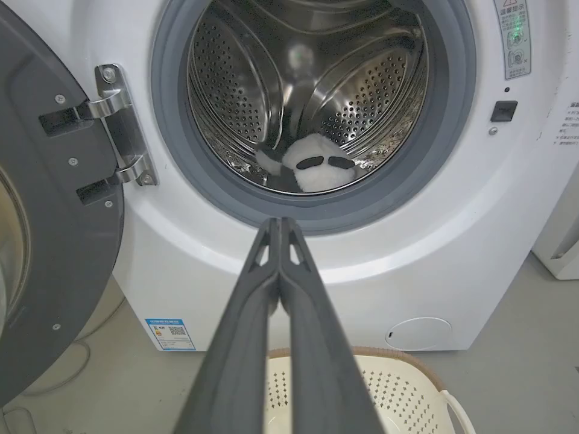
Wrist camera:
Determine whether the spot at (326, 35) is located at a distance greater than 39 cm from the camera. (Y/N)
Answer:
Y
